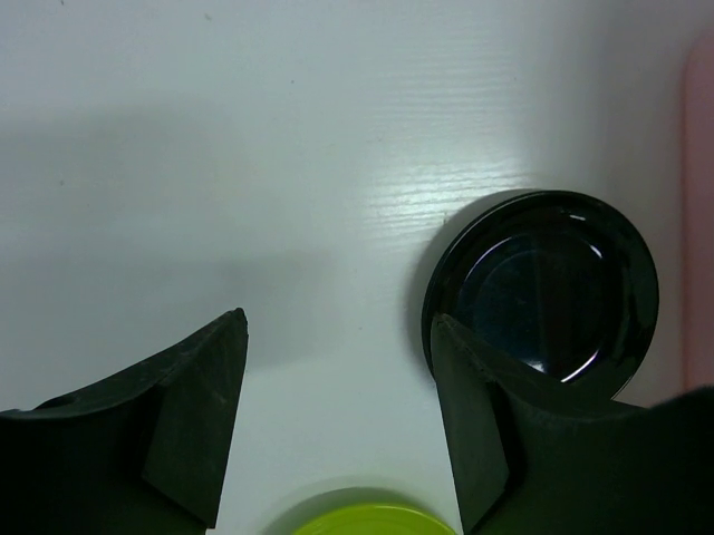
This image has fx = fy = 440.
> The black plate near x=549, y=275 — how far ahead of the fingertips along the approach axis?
It's 8.4 cm.
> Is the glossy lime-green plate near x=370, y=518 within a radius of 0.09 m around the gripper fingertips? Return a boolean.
False
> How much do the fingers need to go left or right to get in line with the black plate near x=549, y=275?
Looks like 12.2 cm right.
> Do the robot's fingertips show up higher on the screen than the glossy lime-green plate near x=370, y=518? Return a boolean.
True.
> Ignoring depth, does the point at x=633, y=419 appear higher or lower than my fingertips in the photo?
In the photo, the point at x=633, y=419 appears lower than the fingertips.
